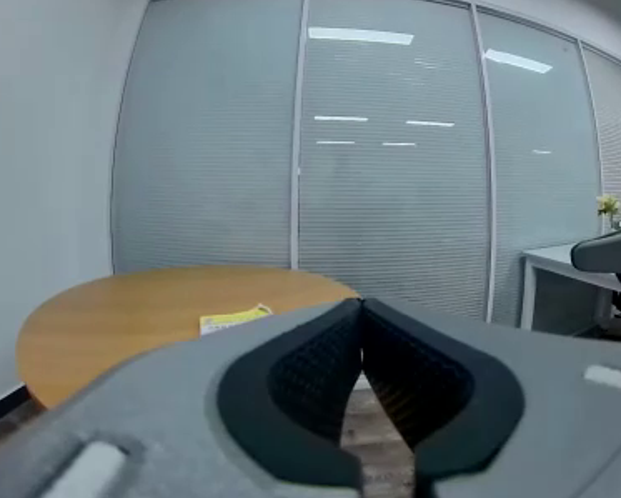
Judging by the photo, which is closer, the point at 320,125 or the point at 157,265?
the point at 320,125

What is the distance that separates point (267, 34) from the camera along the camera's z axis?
109.8cm

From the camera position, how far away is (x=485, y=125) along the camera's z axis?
112.1cm

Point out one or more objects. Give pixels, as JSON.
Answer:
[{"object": "book", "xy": [232, 320]}]

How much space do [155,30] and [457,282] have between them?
241.7 cm

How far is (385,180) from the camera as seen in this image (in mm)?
1220

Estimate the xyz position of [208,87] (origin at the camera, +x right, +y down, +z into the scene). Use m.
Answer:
(-0.601, -0.843, 1.179)

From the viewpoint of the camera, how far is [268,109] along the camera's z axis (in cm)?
118.4

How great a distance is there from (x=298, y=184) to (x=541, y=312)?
1.761 meters

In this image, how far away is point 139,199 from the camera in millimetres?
1316

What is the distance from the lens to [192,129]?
1.227 metres

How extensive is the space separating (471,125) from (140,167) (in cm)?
193.2

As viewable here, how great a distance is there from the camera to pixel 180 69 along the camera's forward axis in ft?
3.824

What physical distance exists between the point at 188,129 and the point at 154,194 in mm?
403

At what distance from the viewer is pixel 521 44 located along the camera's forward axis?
965mm

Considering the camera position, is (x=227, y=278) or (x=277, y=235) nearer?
(x=227, y=278)

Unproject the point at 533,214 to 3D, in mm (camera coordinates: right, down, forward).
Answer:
(1399, -140, 1210)
